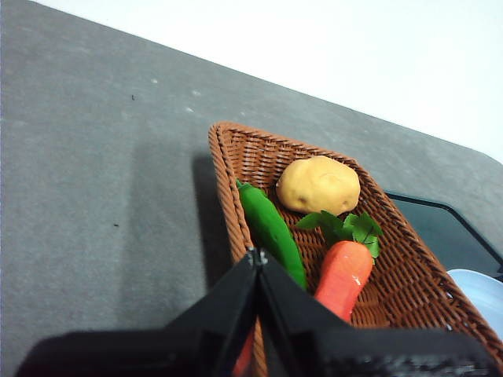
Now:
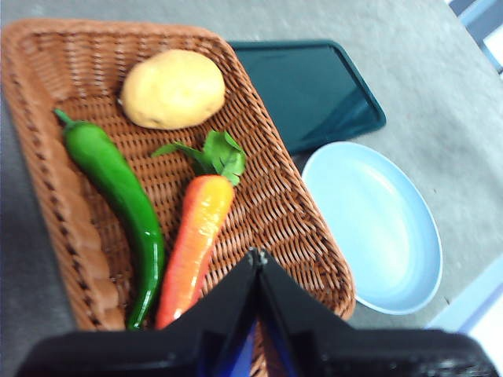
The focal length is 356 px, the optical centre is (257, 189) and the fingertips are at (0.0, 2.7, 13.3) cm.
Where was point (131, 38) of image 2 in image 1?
[290, 148]
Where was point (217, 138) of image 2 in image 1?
[354, 219]
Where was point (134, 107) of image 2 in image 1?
[289, 186]
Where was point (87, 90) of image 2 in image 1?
[249, 180]
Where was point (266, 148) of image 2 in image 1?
[401, 239]
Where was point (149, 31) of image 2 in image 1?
[304, 147]
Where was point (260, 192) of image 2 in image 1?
[396, 280]
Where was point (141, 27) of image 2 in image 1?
[299, 143]
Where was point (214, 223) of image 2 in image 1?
[356, 277]
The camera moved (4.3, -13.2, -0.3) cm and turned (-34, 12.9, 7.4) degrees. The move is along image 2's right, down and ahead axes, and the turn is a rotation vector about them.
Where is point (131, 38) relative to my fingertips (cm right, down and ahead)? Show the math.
Match in image 1: (290, 148)
Lens distortion: small
Without the rotation = (290, 148) rotated by (34, -12.9, -7.4) degrees = (180, -117)
Shift in y = -117 - 38 = -155 px
Pixels from centre = -117 - 189 = -306 px
Depth = (focal length · move down - pixels from centre · move ahead) / shift = (356 · (-13.2) - (-306) · (-0.3)) / (-155) = (-4699.2 - 91.8) / (-155) = -4791 / (-155) = 30.9 cm
Right of the camera ≈ -10.8 cm
Down from the camera ≈ -13.0 cm
Offset = (right, down, depth) - fingertips = (-10.8, -13.0, 30.9) - (0.0, 2.7, 13.3) = (-10.8, -15.7, 17.6) cm
Between the fingers? no
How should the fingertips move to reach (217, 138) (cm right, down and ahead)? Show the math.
Match in image 1: (354, 219)
Lens distortion: small
Without the rotation = (354, 219) rotated by (34, -12.9, -7.4) degrees = (266, -17)
Shift in y = -17 - 138 = -155 px
Pixels from centre = -17 - 189 = -206 px
Depth = (focal length · move down - pixels from centre · move ahead) / shift = (356 · (-13.2) - (-206) · (-0.3)) / (-155) = (-4699.2 - 61.8) / (-155) = -4761 / (-155) = 30.7 cm
Right of the camera = (x - centre x) · depth / focal length = (217 - 257) · 30.7 / 356 = -3.4 cm
Down from the camera = (y - centre y) · depth / focal length = (138 - 189) · 30.7 / 356 = -4.4 cm
Offset = (right, down, depth) - fingertips = (-3.4, -4.4, 30.7) - (0.0, 2.7, 13.3) = (-3.4, -7.1, 17.4) cm
Between the fingers? no
